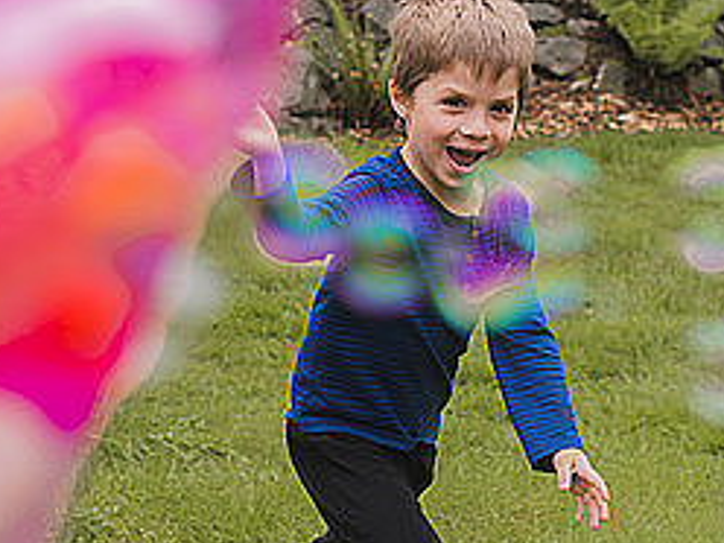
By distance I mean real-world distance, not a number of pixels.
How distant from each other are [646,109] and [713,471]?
4.37 metres

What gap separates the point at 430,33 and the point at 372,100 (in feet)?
16.6

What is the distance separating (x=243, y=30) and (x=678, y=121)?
27.8 ft

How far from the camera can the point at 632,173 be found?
7.91 m

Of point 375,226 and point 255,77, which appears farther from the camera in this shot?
point 375,226

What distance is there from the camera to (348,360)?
3.37m

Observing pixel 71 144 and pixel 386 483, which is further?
pixel 386 483

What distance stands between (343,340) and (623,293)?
10.4 feet

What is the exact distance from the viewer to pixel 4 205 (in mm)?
517

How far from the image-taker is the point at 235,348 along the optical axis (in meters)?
5.68

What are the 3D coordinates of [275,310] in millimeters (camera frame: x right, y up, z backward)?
(-308, -141, -5979)

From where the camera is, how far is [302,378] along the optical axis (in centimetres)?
345

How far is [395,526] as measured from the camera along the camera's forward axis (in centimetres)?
331

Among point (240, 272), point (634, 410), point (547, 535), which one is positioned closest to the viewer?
point (547, 535)

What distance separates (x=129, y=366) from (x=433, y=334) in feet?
9.12

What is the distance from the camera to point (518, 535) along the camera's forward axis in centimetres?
451

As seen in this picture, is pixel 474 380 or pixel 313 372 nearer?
pixel 313 372

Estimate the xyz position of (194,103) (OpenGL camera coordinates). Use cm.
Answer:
(-6, 6, -63)

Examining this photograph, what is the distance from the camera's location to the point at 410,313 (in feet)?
10.9

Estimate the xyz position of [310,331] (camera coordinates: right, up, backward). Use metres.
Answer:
(-0.11, -0.12, -3.47)

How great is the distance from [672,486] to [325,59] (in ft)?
13.4

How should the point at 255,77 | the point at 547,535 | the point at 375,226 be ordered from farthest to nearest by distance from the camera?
the point at 547,535
the point at 375,226
the point at 255,77

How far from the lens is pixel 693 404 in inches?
216
